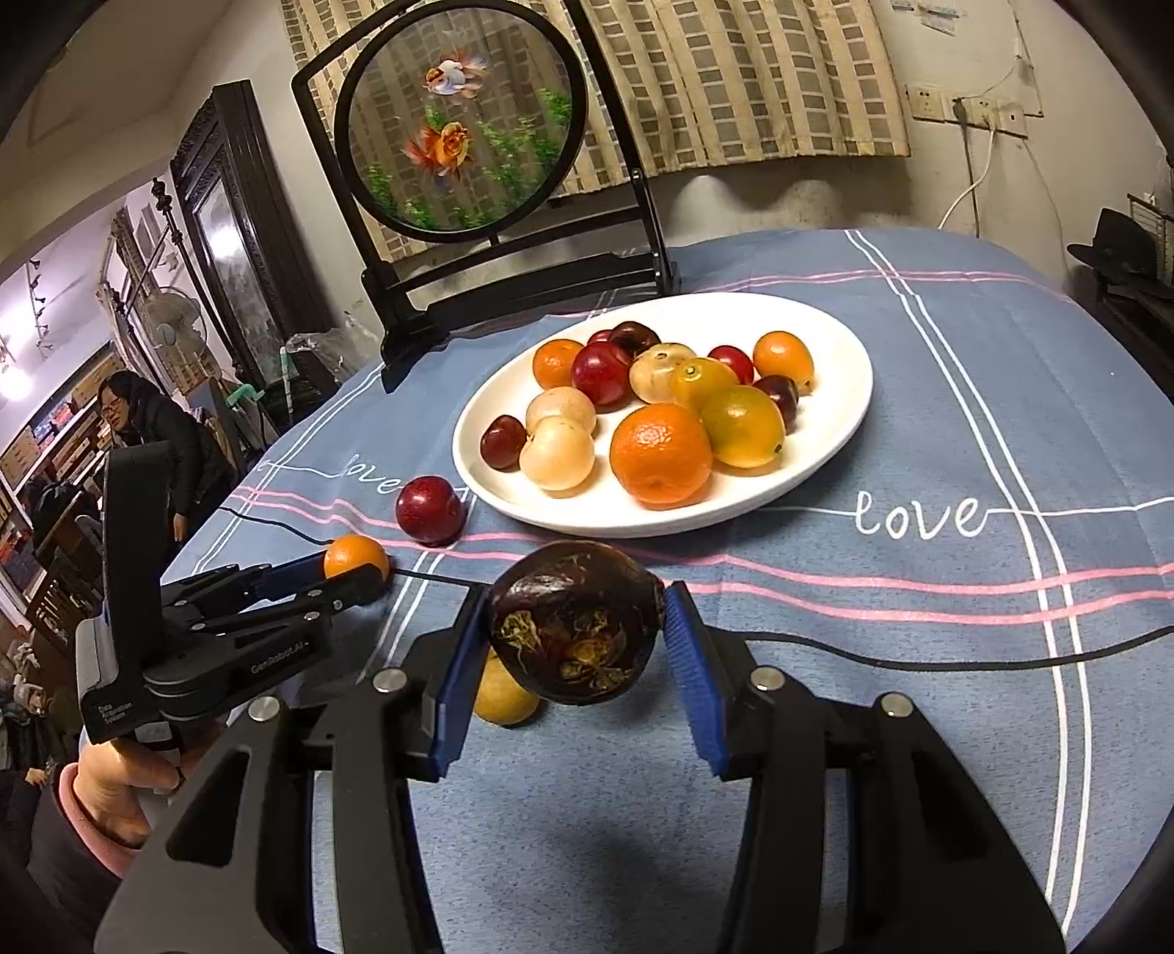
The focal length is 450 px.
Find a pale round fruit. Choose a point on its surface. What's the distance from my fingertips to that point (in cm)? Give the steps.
Where the fingertips would meet: at (585, 603), depth: about 12.9 cm
Pale round fruit: at (556, 459), depth: about 22.3 cm
Ahead = object depth - fingertip depth = 22.3 - 12.9 = 9.4 cm
Right of the fingertips: about -1.4 cm
Down from the fingertips: about -4.6 cm
Distance = sqrt(ahead^2 + right^2 + down^2) = sqrt(9.4^2 + (-1.4)^2 + (-4.6)^2) = 10.6 cm
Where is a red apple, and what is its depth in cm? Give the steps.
Pixel: (430, 511)
Edges: (413, 479), (444, 542)
Apparent span = sqrt((444 - 413)^2 + (542 - 479)^2) = 70 px
Actual span: about 4.0 cm
Depth = focal length * actual span / apparent span = 450 * 4.0 / 70 = 25.7 cm
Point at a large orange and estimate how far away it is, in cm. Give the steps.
Pixel: (662, 459)
Edges: (618, 480), (704, 429)
Apparent span = sqrt((704 - 618)^2 + (480 - 429)^2) = 100 px
Actual span: about 4.4 cm
Depth = focal length * actual span / apparent span = 450 * 4.4 / 100 = 19.8 cm
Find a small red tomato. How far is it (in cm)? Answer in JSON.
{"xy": [735, 359], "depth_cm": 24.8}
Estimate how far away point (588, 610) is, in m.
0.105
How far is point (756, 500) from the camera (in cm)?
16.5
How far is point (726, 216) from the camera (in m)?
0.879
